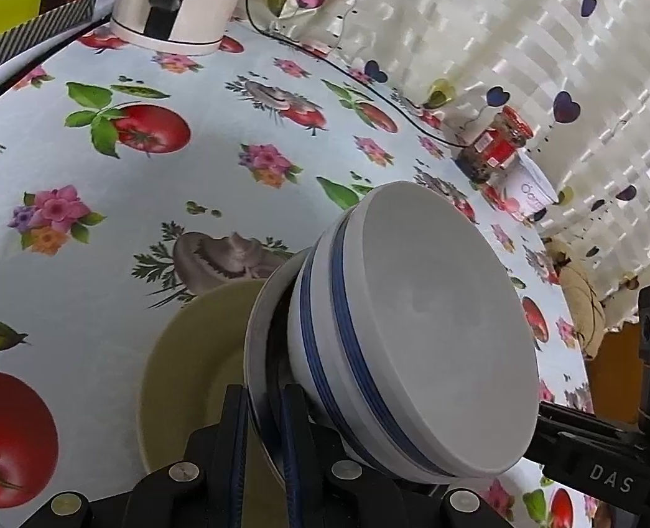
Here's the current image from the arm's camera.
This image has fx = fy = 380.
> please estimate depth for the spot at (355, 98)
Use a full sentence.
In camera coordinates, the spot at (355, 98) has a depth of 53.6 centimetres.
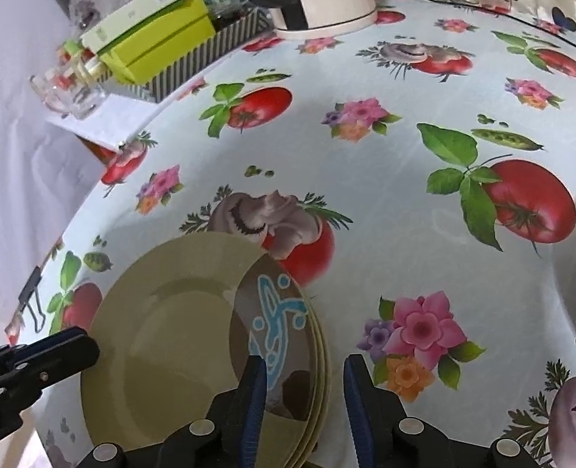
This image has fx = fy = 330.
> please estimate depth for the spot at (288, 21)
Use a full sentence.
In camera coordinates, the spot at (288, 21) has a depth of 35.6 centimetres.
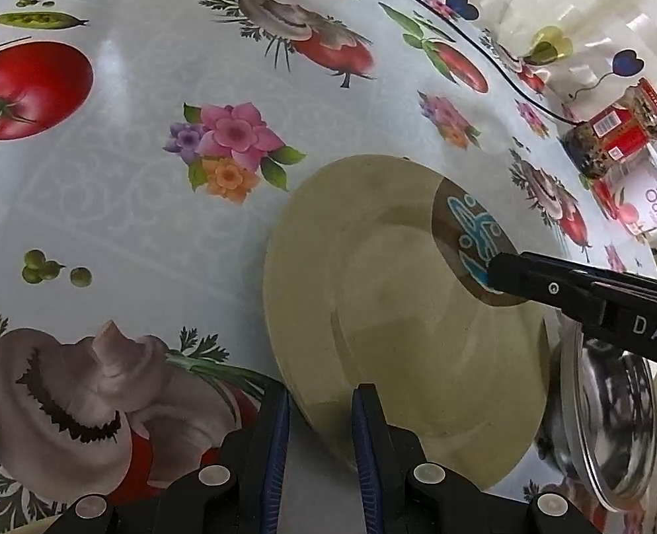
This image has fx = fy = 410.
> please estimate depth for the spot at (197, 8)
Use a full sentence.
In camera coordinates, the spot at (197, 8) has a depth of 20.1 centimetres.
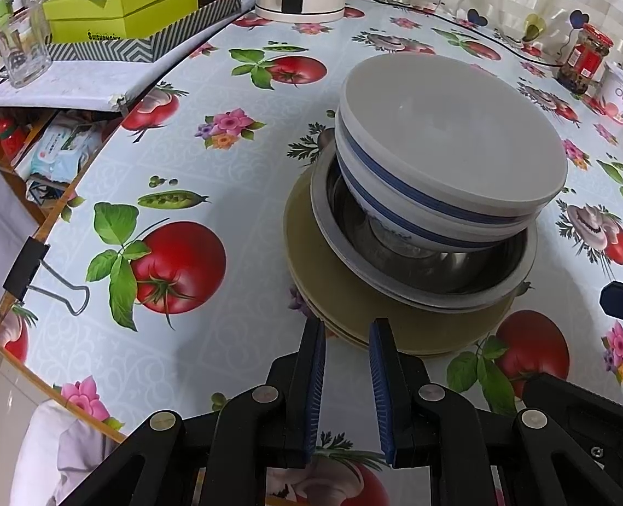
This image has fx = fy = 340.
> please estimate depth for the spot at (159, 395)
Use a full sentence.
In camera coordinates, the spot at (159, 395) has a depth of 16.5 centimetres.
